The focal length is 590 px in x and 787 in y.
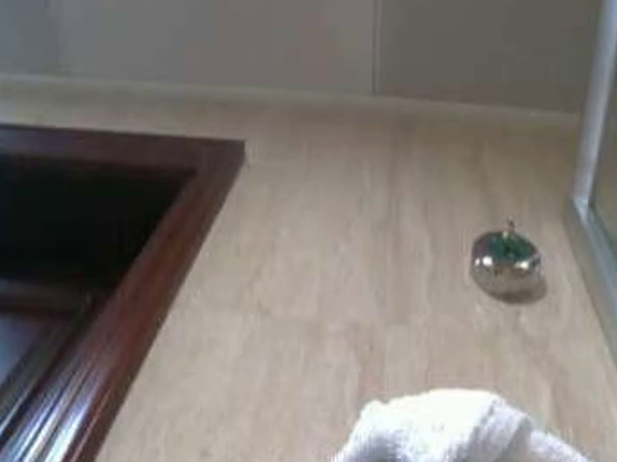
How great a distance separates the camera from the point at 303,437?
0.536m

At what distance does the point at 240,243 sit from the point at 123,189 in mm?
274

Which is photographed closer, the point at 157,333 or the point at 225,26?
the point at 157,333

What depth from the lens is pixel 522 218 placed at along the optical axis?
0.859 metres

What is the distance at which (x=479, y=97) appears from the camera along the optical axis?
1166 millimetres

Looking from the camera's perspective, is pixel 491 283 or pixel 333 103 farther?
pixel 333 103

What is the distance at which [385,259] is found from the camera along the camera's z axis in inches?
30.61

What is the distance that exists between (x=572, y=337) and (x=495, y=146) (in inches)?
19.06

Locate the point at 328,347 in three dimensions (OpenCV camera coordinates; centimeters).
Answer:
(2.3, 9.6, 63.6)

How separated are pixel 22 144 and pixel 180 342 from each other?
0.527 metres

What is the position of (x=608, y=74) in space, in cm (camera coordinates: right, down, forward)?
(40.1, -15.9, 74.5)

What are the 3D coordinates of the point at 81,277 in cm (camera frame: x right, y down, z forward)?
(-35.9, 5.9, 99.8)

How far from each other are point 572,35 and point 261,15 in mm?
607

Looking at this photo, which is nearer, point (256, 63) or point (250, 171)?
point (250, 171)

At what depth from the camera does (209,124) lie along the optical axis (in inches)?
45.33

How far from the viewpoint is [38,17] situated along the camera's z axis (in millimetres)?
1253

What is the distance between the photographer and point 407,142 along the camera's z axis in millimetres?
1088

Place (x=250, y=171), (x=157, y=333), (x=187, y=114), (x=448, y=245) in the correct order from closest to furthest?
(x=157, y=333) → (x=448, y=245) → (x=250, y=171) → (x=187, y=114)

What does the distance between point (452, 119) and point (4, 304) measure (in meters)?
0.816

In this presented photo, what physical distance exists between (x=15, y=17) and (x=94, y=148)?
384 mm

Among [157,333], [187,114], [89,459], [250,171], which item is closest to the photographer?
[89,459]

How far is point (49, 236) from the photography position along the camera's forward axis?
1.018 metres

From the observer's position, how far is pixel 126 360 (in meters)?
0.614
